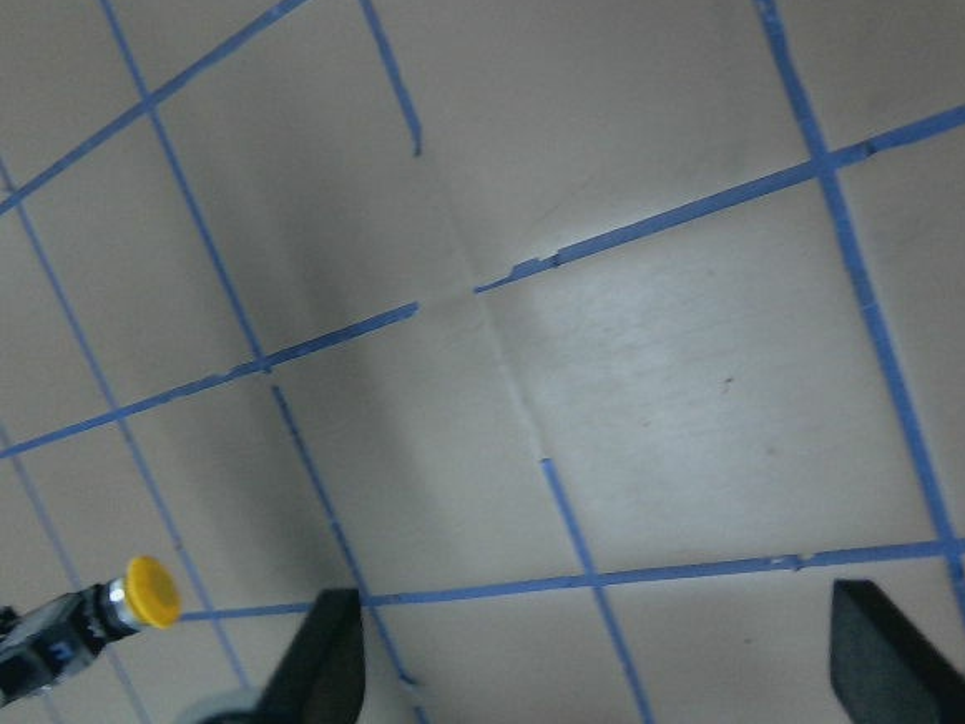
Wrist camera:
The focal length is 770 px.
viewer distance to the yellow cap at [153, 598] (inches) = 21.1
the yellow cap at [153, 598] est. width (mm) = 36
